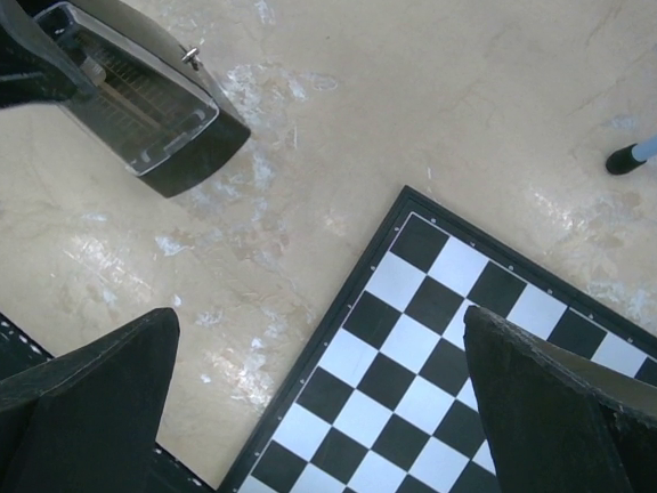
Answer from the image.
Question: Please tell me the depth of the surface at 432,323 as seen from the camera. Report lengths in mm. No need to be exact.
Answer: 390 mm or so.

Question: Straight-line distance, the surface at 3,338 to the surface at 363,419, in mm? No need to be exact.
Answer: Estimated: 318 mm.

Question: What distance is there between the surface at 626,304 and the surface at 99,398, in mm? No need to be exact.
Answer: Just about 423 mm.

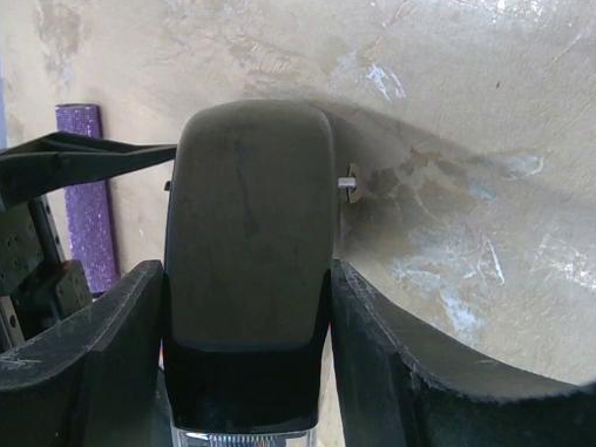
Question: Please tell me the depth of the surface at 167,184 as seen from the camera. Report lengths in mm. No need to be exact.
Answer: 406 mm or so.

Question: Straight-line distance, the surface at 577,237 to the surface at 388,317, in mm? No need to be exact.
Answer: Estimated: 173 mm.

Question: What distance is there between the surface at 372,97 and the surface at 167,184, in mm? No need to be exact.
Answer: Just about 197 mm.

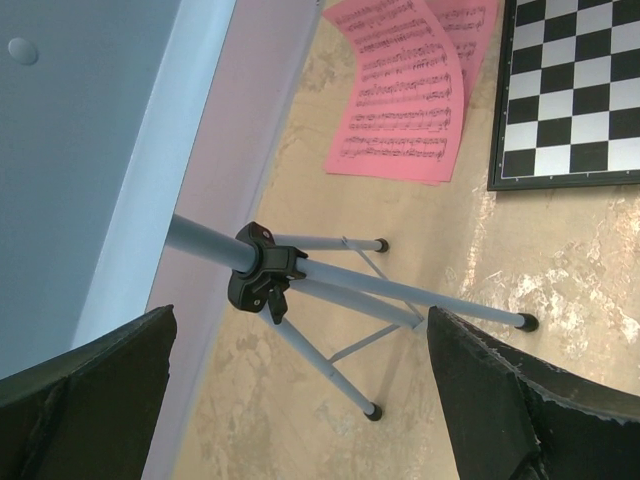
Question: Please tell me the depth of the surface at 320,289 as seen from the camera. Report lengths in mm. No need to be exact.
Answer: 329 mm or so.

Question: Straight-line distance, the surface at 320,289 to the surface at 267,443, in mm? No need to be exact.
Answer: Estimated: 386 mm.

Question: What distance is there between the surface at 198,31 and the surface at 31,297, in mm? No need to be exact.
Answer: Just about 126 mm.

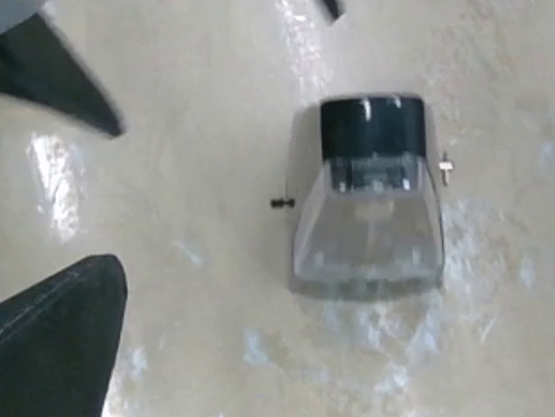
Question: Please tell me the depth of the surface at 56,211 as seen from the camera. Report lengths in mm. No need to be exact.
Answer: 494 mm or so.

Question: Straight-line distance, the surface at 146,283 to the surface at 108,329, in mm? No need to be exact.
Answer: Estimated: 345 mm.

Question: What distance is there between the surface at 56,211 and the surface at 500,275, in mm? No need to be exact.
Answer: Just about 274 mm.

